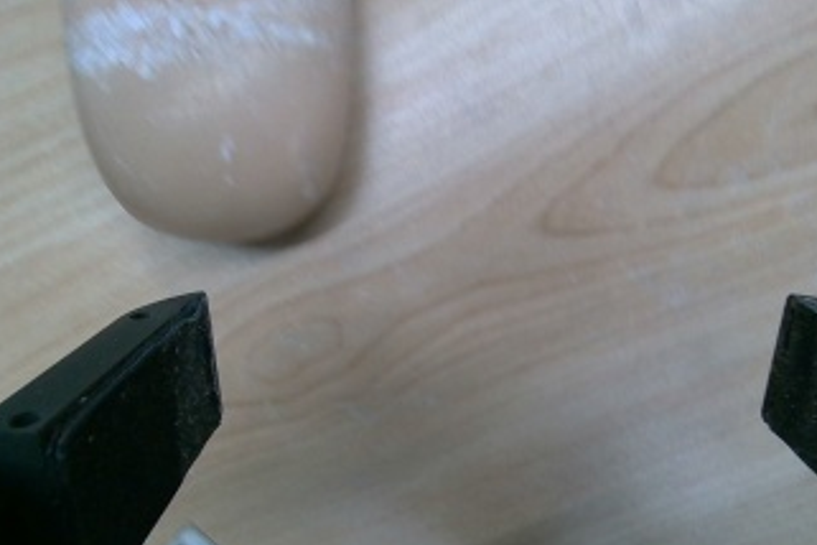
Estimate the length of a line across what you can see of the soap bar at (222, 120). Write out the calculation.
Actual size: about 5.2 cm
Edge pixels: (82, 120), (349, 120)
Size in the image = 349 - 82 = 267 px
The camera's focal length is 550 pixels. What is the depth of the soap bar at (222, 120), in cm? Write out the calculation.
Depth = focal length * actual size / size in the image = 550 * 5.2 / 267 = 10.7 cm
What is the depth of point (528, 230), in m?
0.128
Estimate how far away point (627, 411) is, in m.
0.132
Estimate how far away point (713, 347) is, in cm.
12.9
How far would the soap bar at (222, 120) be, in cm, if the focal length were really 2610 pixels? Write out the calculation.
Depth = focal length * actual size / size in the image = 2610 * 5.2 / 267 = 50.8 cm
